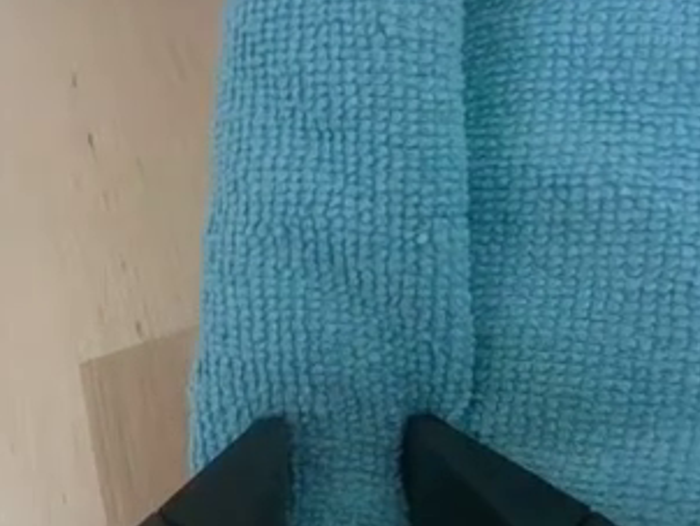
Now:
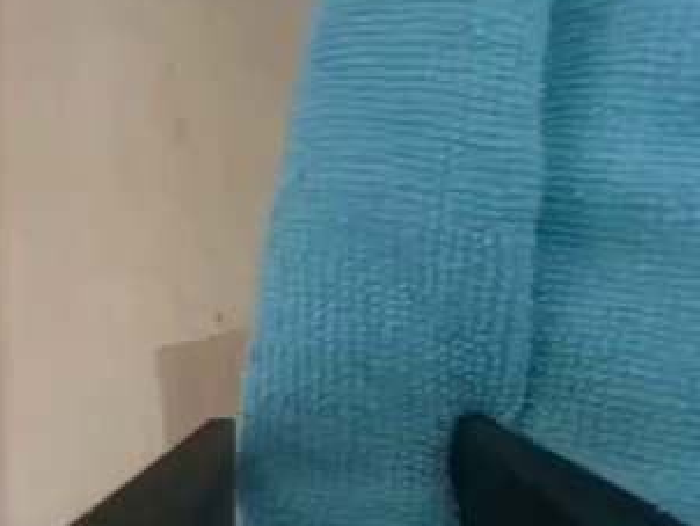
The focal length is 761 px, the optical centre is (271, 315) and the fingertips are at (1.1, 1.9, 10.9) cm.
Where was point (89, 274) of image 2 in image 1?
[10, 295]
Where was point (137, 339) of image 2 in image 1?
[62, 356]
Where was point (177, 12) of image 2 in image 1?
[83, 24]
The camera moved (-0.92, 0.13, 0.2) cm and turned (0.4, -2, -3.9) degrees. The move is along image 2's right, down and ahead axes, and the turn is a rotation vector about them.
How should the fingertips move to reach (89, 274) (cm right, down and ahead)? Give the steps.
Same point in image 1: (10, 295)
Lens distortion: small
Without the rotation = (10, 295) rotated by (-0.4, 2, 3.9) degrees = (41, 284)
Disparity in x = 41 - 89 = -48 px
Pixels from centre = 41 - 271 = -230 px
Depth = (focal length * move right - pixels from centre * move ahead) / disparity = (761 * (-0.92) - (-230) * 0.2) / (-48) = (-700.12 - (-46)) / (-48) = -654.12 / (-48) = 13.6 cm
Right of the camera = (x - centre x) * depth / focal length = (89 - 271) * 13.6 / 761 = -3.3 cm
Down from the camera = (y - centre y) * depth / focal length = (274 - 315) * 13.6 / 761 = -0.7 cm
Offset = (right, down, depth) - fingertips = (-3.3, -0.7, 13.6) - (1.1, 1.9, 10.9) = (-4.4, -2.6, 2.7) cm
Is that point where the fingertips would close? no
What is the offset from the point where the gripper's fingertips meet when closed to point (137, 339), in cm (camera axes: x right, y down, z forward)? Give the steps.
Same point in image 1: (62, 356)
Lens distortion: small
Without the rotation = (62, 356) rotated by (-0.4, 2, 3.9) degrees = (88, 348)
Disparity in x = 88 - 137 = -49 px
Pixels from centre = 88 - 271 = -183 px
Depth = (focal length * move right - pixels from centre * move ahead) / disparity = (761 * (-0.92) - (-183) * 0.2) / (-49) = (-700.12 - (-36.6)) / (-49) = -663.52 / (-49) = 13.5 cm
Right of the camera = (x - centre x) * depth / focal length = (137 - 271) * 13.5 / 761 = -2.4 cm
Down from the camera = (y - centre y) * depth / focal length = (339 - 315) * 13.5 / 761 = 0.4 cm
Offset = (right, down, depth) - fingertips = (-2.4, 0.4, 13.5) - (1.1, 1.9, 10.9) = (-3.5, -1.5, 2.6) cm
Is that point where the fingertips would close? no
